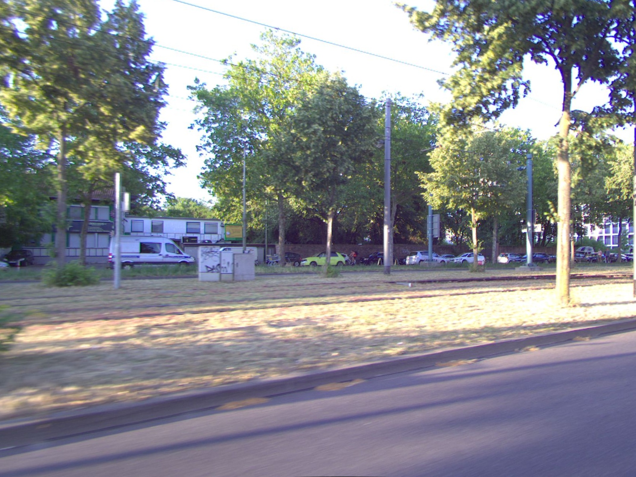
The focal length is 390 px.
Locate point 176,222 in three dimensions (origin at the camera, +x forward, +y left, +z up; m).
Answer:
(74.42, 26.05, 2.94)

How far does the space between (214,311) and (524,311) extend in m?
6.19

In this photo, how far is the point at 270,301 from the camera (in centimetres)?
926

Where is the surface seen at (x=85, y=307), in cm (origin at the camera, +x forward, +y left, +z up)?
(862, 488, -139)

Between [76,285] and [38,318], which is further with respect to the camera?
[76,285]

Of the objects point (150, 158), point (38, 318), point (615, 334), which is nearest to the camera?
point (615, 334)

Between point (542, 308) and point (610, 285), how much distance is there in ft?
26.4

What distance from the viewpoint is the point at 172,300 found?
9.58m

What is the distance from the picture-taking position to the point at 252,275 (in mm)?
16630

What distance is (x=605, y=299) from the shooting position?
29.0 feet

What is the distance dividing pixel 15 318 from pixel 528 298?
10992mm

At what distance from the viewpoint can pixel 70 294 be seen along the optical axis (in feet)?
35.6

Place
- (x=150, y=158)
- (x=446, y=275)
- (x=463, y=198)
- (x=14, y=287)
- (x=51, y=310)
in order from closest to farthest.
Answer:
(x=51, y=310), (x=14, y=287), (x=446, y=275), (x=463, y=198), (x=150, y=158)

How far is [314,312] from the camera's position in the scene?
26.1 feet

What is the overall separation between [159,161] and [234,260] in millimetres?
15082

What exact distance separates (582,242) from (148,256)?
75779 millimetres

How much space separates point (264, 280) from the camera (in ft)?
50.5

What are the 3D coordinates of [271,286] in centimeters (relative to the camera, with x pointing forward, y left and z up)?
(1282, 148, -148)

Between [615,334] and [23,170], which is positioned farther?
[23,170]

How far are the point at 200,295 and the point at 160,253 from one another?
67.9ft

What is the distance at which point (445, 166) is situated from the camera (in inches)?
895

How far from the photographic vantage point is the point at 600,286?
13.2 meters

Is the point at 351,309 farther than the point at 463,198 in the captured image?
No
